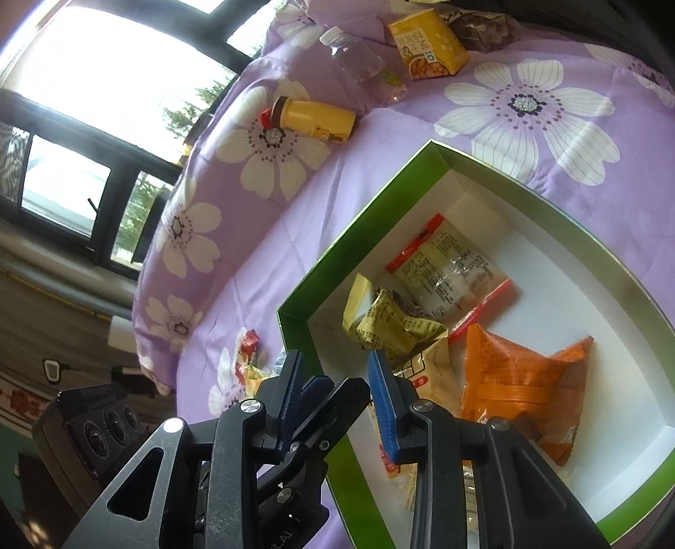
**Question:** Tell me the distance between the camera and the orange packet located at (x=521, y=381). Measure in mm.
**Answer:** around 92 millimetres

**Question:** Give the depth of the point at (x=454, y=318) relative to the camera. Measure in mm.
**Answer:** around 178 millimetres

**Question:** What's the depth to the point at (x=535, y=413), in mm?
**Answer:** around 81 millimetres

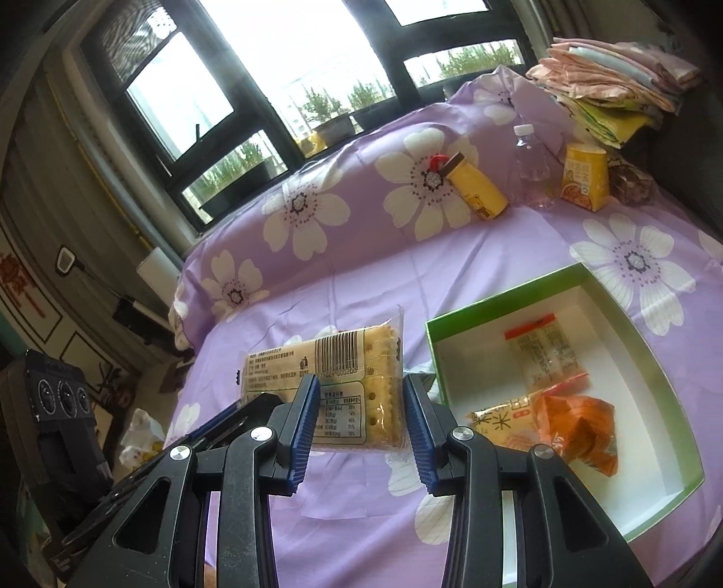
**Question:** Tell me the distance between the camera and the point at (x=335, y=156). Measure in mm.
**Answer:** around 586 millimetres

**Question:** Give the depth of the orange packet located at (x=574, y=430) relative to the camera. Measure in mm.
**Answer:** around 154 millimetres

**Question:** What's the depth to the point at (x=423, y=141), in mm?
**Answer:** around 496 millimetres

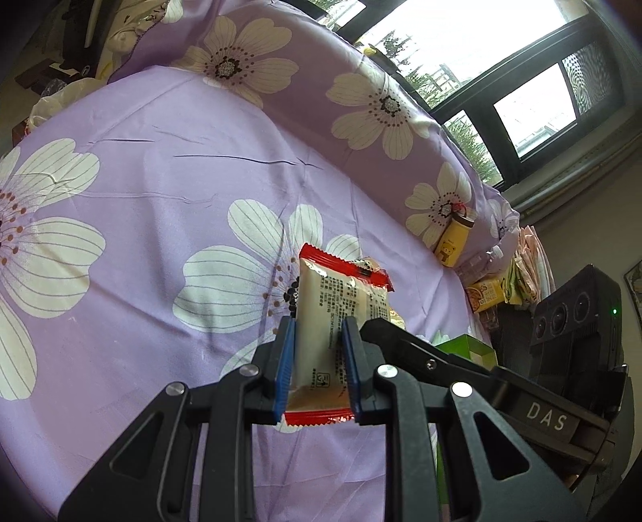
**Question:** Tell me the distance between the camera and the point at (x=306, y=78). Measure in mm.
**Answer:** around 363 millimetres

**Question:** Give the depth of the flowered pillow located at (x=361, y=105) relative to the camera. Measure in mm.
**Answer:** around 401 millimetres

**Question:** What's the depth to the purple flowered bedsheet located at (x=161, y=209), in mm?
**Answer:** around 172 millimetres

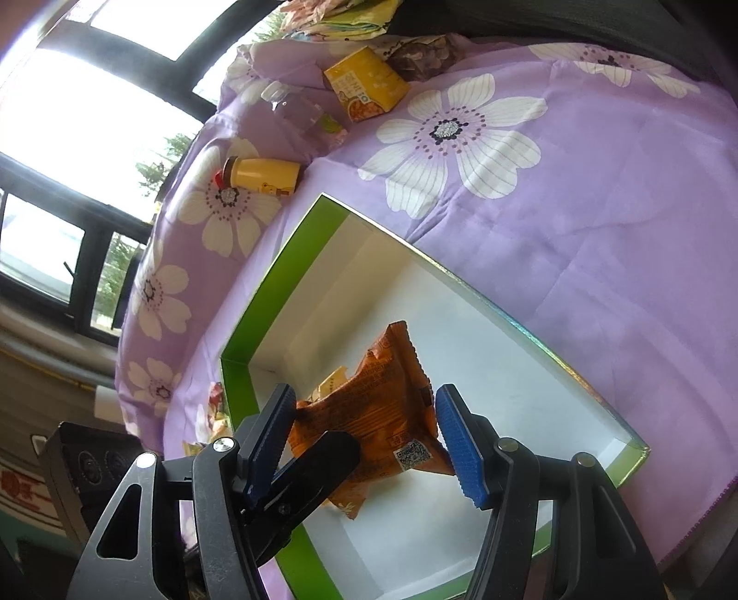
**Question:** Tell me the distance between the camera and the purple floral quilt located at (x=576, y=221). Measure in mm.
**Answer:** around 153 millimetres

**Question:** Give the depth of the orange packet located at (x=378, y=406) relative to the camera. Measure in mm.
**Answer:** around 110 millimetres

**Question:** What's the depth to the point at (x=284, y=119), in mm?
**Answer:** around 388 millimetres

